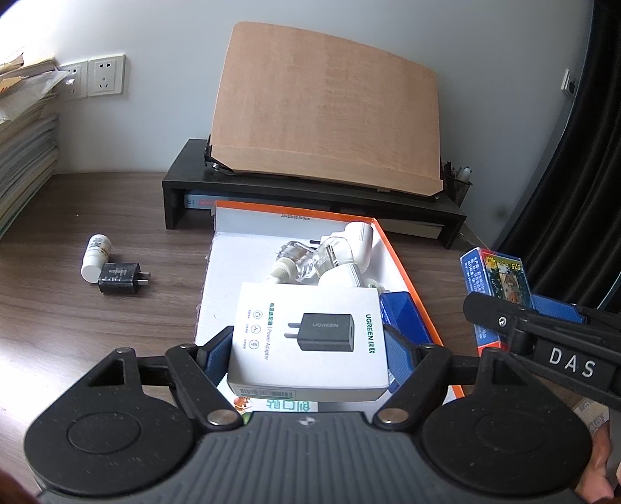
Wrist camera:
Prompt: Please tell me the depth of the black charger plug at pixel (120, 278) as seen from the camera. I need it in millimetres. Number only.
Response: 264

Prompt: What's the distance from my viewpoint to the orange-rimmed white tray at pixel (240, 240) in millimetres? Number only.
Response: 385

Prompt: At what distance from the camera does the white power adapter box at pixel (309, 337) appear in millimetres? Number only.
Response: 131

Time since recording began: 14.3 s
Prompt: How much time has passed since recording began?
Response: 14.3 s

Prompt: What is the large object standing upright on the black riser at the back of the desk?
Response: It is a wooden board that looks like a book stand.

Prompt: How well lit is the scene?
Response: The scene is brightly and fairly evenly lit, with the desk items easy to see.

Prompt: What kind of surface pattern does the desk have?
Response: The desk has a brown wood-grain pattern.

Prompt: the depth at the white pill bottle at pixel (95, 258) in millimetres? Number only.
Response: 265

